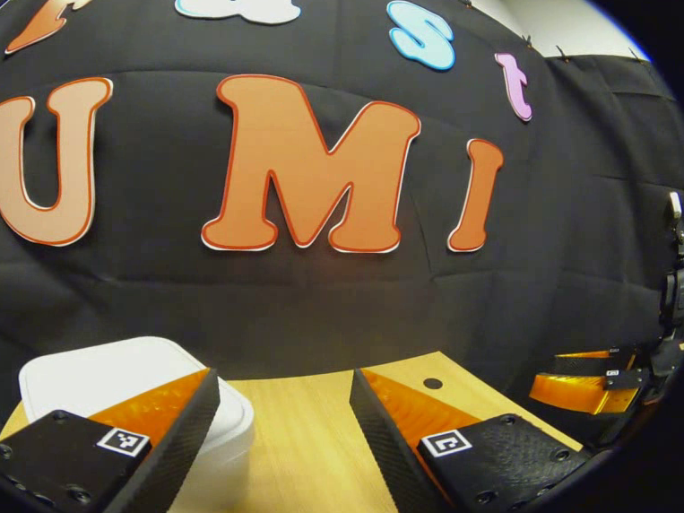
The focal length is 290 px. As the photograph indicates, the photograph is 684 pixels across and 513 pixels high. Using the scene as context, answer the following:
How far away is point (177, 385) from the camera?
0.365 ft

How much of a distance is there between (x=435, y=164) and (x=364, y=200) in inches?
7.65

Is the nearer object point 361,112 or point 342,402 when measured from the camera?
point 361,112

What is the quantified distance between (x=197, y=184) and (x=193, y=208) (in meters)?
0.04

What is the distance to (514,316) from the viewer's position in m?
0.84

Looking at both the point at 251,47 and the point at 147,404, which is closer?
the point at 147,404

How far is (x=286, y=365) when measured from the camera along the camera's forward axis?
0.60m

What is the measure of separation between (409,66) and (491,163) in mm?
330

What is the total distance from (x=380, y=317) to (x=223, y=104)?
0.57m

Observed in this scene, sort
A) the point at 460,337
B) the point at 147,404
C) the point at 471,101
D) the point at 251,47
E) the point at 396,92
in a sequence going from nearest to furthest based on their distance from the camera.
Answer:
the point at 147,404 < the point at 251,47 < the point at 396,92 < the point at 471,101 < the point at 460,337

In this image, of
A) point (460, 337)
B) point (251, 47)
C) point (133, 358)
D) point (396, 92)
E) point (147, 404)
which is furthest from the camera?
point (460, 337)

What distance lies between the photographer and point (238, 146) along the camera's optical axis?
38.2 centimetres

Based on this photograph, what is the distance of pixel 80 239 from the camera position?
0.32m

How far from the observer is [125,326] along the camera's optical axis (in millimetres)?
414

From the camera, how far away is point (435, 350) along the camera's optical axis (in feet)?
2.62

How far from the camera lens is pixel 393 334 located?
2.257 ft

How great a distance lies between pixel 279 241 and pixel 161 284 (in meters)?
0.22

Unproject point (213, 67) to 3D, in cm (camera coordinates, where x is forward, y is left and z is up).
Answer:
(32.4, 18.2, 33.8)

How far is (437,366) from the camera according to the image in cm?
75.7

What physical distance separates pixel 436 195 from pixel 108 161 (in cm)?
61.1

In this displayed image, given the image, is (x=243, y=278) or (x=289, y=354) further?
(x=289, y=354)

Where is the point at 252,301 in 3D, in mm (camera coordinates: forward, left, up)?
(494, 159, -94)

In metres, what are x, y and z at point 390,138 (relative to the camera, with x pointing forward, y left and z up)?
(0.477, -0.096, 0.238)
